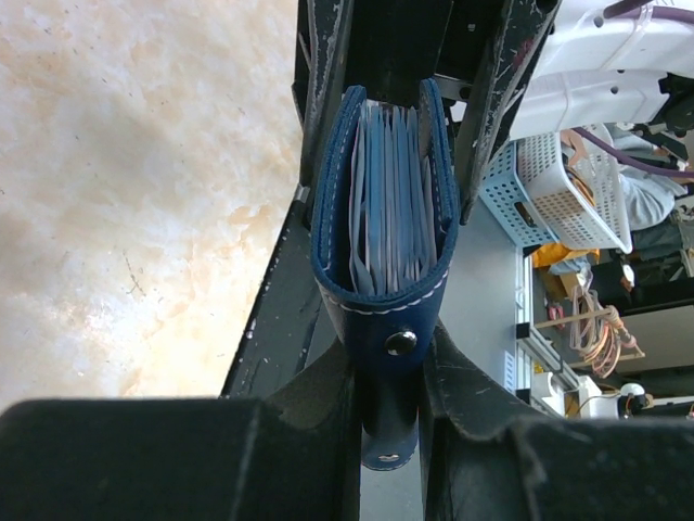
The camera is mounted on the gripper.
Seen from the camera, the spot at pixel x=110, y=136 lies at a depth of 349 millimeters.
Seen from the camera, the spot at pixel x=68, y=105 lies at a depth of 332 millimeters.
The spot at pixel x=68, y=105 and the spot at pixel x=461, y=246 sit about 549 millimeters from each other.
